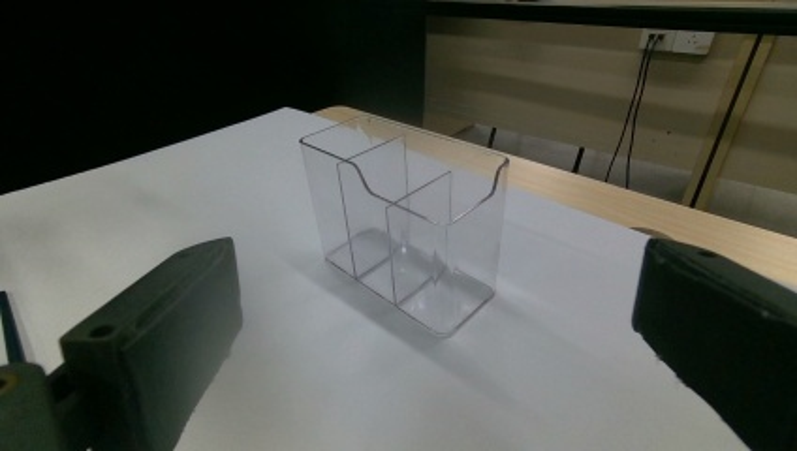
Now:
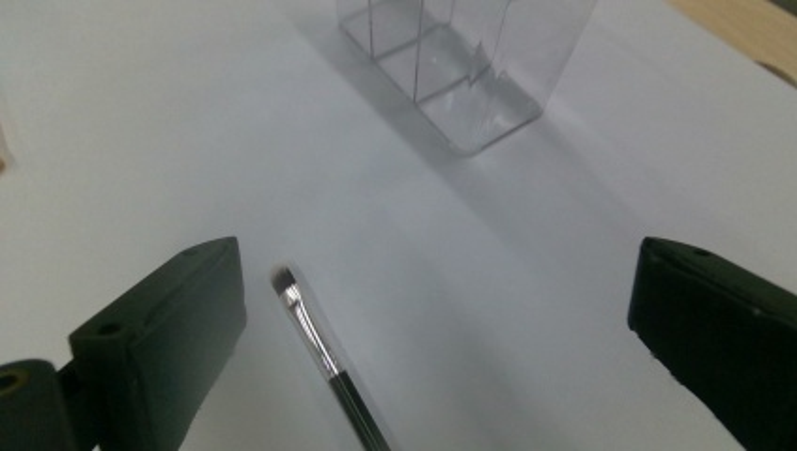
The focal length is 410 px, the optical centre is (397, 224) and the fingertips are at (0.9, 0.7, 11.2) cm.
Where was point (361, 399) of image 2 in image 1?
out of view
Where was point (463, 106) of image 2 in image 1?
[433, 299]
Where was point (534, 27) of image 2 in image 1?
[468, 236]
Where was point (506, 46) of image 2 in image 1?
[453, 250]
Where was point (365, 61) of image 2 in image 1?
[350, 280]
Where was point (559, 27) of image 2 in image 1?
[484, 233]
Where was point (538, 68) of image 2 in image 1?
[480, 261]
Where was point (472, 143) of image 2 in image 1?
[448, 326]
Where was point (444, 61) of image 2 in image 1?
[411, 269]
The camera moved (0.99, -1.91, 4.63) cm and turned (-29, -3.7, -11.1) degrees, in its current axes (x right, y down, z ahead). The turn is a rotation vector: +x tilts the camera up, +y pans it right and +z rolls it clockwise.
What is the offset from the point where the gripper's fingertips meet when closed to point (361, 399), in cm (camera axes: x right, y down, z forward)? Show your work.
In image 1: out of view, so can't triangulate
Depth by eye ≈ 15.1 cm
Right of the camera = (x − centre x) × depth / focal length = (361 − 397) × 15.1 / 410 = -1.3 cm
Down from the camera = (y − centre y) × depth / focal length = (399 − 224) × 15.1 / 410 = 6.4 cm
Offset = (right, down, depth) − fingertips = (-1.3, 6.4, 15.1) − (0.9, 0.7, 11.2) = (-2.2, 5.7, 3.9) cm
Between the fingers? no
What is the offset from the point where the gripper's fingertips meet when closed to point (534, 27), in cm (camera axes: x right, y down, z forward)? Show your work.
In image 1: (468, 236)
Lens distortion: small, but the shift is too small to rely on once the turn is undone
Depth by eye ≈ 14.8 cm
Right of the camera = (x − centre x) × depth / focal length = (534 − 397) × 14.8 / 410 = 4.9 cm
Down from the camera = (y − centre y) × depth / focal length = (27 − 224) × 14.8 / 410 = -7.1 cm
Offset = (right, down, depth) − fingertips = (4.9, -7.1, 14.8) − (0.9, 0.7, 11.2) = (4.0, -7.8, 3.6) cm
Between the fingers? no
